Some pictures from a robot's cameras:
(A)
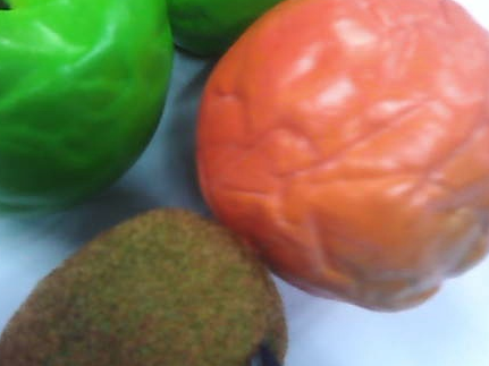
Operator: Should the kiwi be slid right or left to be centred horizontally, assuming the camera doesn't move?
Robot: right
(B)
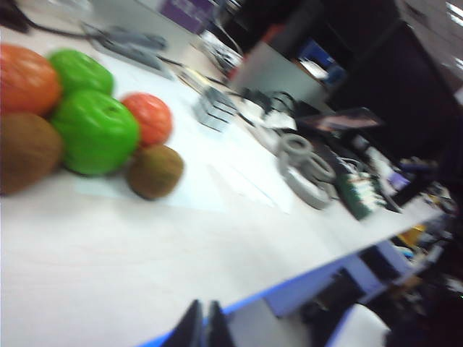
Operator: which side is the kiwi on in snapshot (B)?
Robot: left
